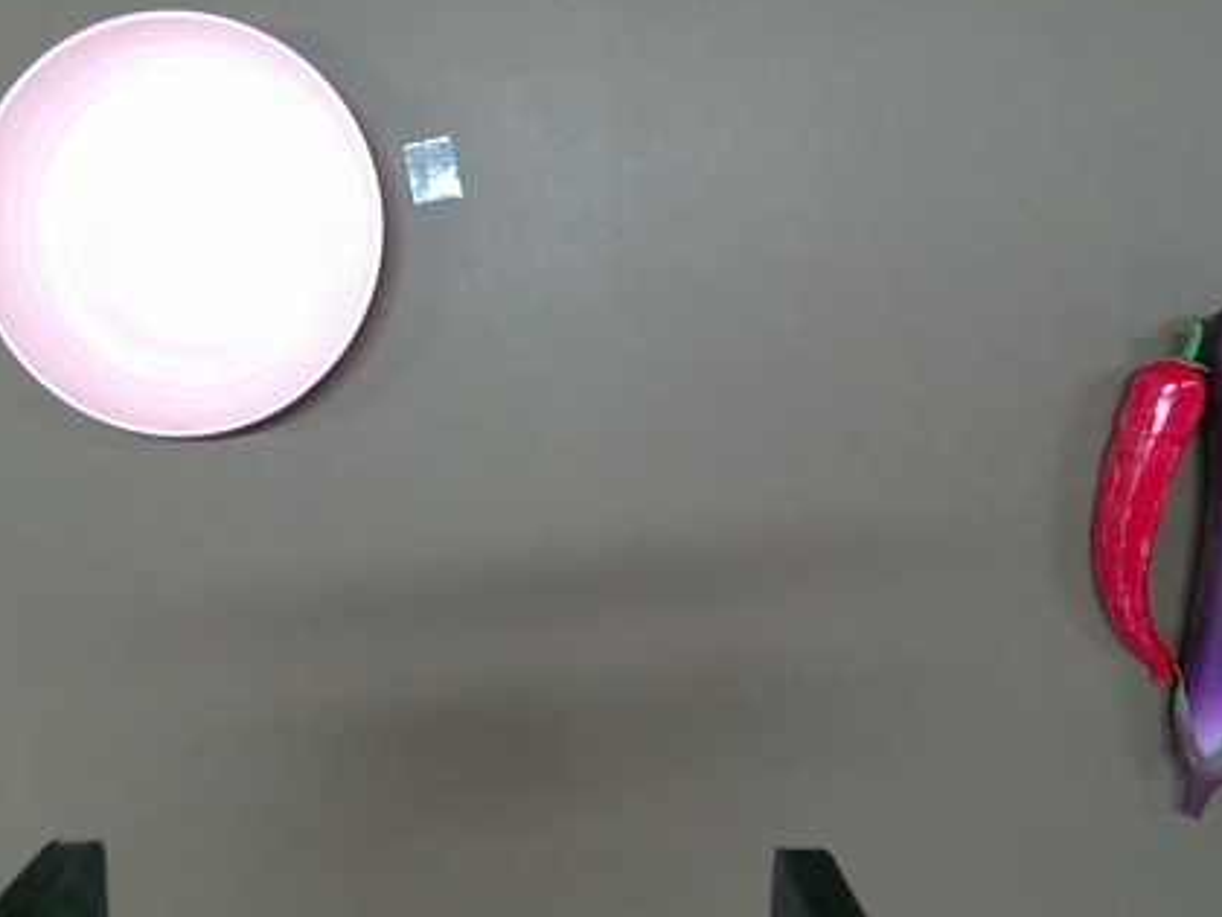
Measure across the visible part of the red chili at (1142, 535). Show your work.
Physical size: about 14.2 cm
Edge pixels: (1130, 647), (1161, 360)
Apparent size = sqrt((1161 - 1130)^2 + (647 - 360)^2) = 289 px
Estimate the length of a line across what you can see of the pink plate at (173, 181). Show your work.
Physical size: about 19.8 cm
Edge pixels: (174, 13), (174, 435)
Apparent size = 435 - 13 = 422 px
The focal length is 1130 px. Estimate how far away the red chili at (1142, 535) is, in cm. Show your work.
Depth = focal length * physical size / apparent size = 1130 * 14.2 / 289 = 55.5 cm
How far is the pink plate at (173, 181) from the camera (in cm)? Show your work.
Depth = focal length * physical size / apparent size = 1130 * 19.8 / 422 = 53.0 cm
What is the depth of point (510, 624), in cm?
56.8
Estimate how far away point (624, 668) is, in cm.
56.9
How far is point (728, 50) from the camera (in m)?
0.54
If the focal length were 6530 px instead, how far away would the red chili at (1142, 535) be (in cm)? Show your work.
Depth = focal length * physical size / apparent size = 6530 * 14.2 / 289 = 320.9 cm
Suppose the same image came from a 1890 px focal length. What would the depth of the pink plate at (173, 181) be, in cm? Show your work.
Depth = focal length * physical size / apparent size = 1890 * 19.8 / 422 = 88.7 cm
